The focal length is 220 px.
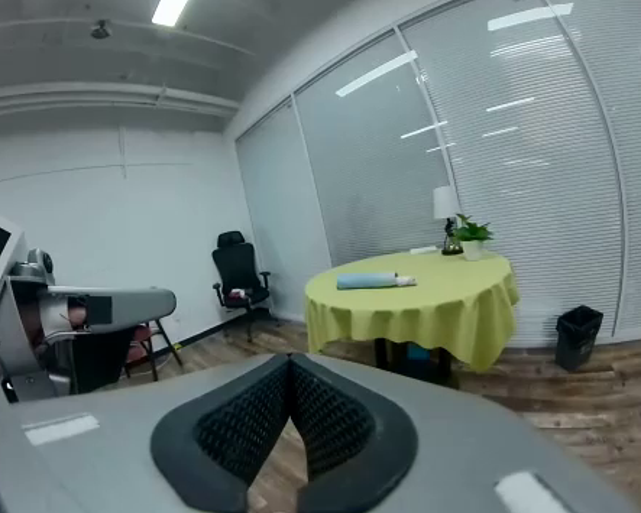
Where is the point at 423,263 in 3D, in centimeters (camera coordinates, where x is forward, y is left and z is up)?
(111.5, -53.8, -4.2)

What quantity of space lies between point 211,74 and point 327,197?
100.90 inches

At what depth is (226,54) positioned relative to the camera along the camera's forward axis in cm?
199.2

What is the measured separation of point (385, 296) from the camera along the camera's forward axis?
0.785m

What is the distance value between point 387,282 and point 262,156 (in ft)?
6.727

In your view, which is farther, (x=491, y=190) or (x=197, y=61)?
(x=197, y=61)

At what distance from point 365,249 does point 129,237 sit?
7.522ft

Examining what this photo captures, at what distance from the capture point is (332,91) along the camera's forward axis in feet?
5.184

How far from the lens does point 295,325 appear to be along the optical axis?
2369 mm

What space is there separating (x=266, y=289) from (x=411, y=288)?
1.845 metres

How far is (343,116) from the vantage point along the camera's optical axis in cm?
159.3

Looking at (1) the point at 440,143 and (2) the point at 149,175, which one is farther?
(2) the point at 149,175

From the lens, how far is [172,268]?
6.774 feet

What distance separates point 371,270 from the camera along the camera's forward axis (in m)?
1.195

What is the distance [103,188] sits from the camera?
1506mm

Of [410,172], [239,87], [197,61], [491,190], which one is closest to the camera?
[491,190]

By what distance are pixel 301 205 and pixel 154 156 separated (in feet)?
5.902

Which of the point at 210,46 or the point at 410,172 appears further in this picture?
the point at 210,46

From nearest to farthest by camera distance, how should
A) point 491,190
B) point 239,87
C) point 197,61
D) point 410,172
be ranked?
point 491,190, point 410,172, point 197,61, point 239,87

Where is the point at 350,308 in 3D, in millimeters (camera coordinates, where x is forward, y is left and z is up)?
(747, -105, -178)

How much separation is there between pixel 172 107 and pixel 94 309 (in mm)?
2774

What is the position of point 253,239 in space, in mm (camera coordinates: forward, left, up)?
(2665, 838, 215)

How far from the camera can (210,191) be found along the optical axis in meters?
2.413
